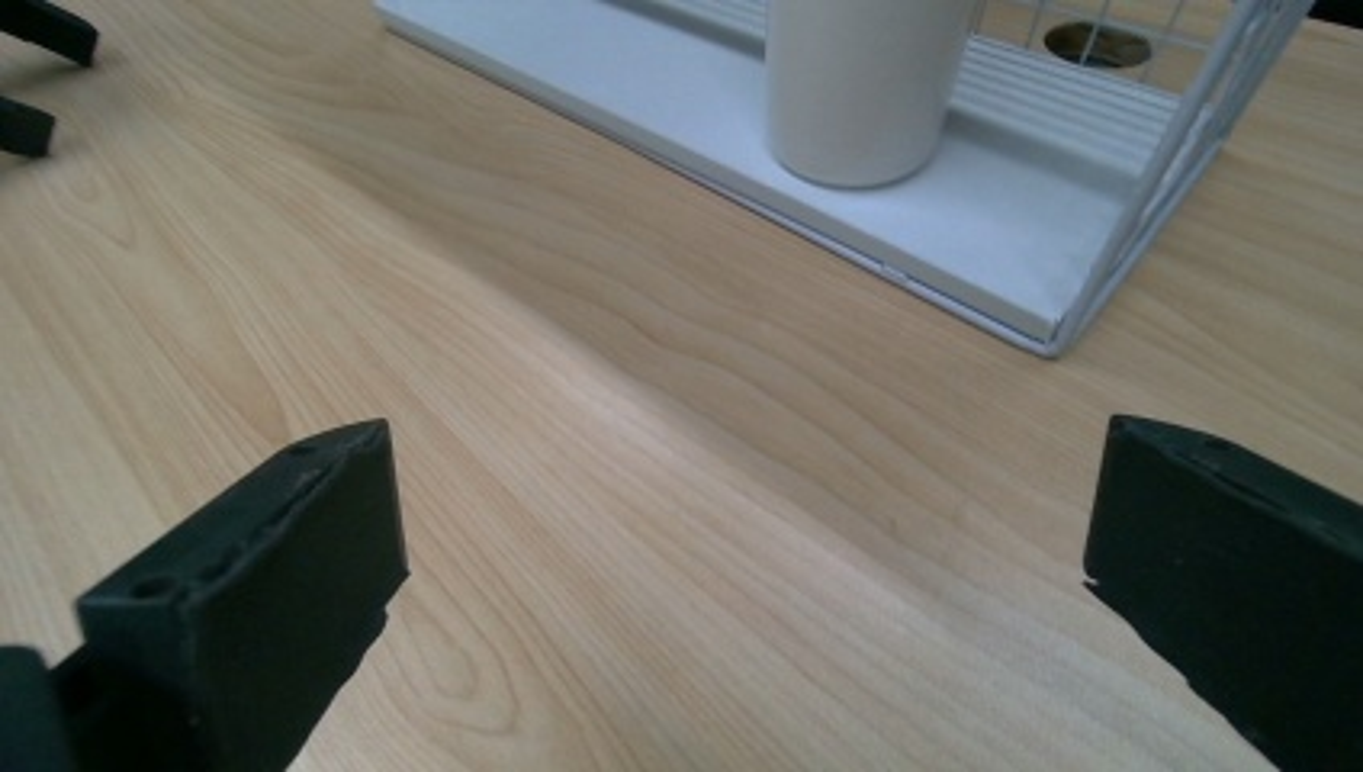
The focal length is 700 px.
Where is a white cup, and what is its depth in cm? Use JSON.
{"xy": [863, 56], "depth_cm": 21.4}
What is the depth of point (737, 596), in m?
0.181
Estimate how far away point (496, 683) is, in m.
0.171
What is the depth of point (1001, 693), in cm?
16.3
